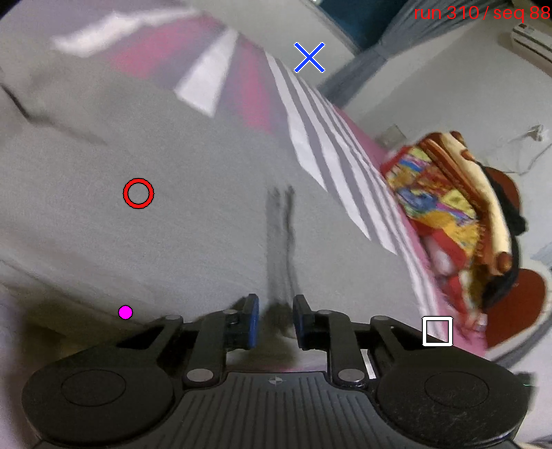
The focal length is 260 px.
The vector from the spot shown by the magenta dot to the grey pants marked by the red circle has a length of 64 mm.
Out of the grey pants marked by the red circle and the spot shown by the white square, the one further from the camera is the spot shown by the white square.
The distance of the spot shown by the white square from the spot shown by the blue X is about 1991 mm.
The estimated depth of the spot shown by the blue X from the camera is 1608 mm.
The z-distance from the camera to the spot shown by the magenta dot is 91 mm.
